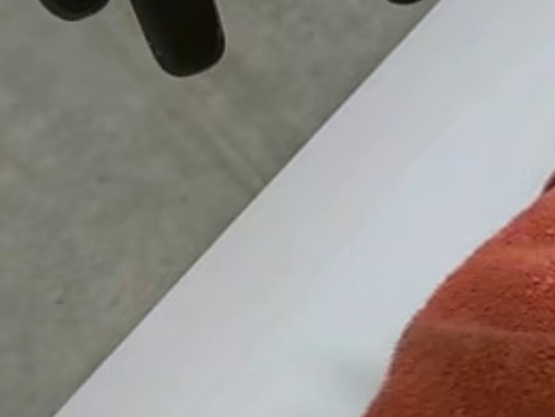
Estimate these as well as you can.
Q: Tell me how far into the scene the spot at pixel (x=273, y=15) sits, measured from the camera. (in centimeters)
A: About 62.8 centimeters
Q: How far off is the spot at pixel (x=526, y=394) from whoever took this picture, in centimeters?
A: About 22.1 centimeters
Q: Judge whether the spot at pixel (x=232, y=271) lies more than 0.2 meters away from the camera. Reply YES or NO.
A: YES
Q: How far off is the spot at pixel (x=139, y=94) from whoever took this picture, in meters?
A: About 0.590 meters
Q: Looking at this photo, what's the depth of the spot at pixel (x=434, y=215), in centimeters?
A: About 40.0 centimeters
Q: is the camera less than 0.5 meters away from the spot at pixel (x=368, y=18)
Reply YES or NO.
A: NO
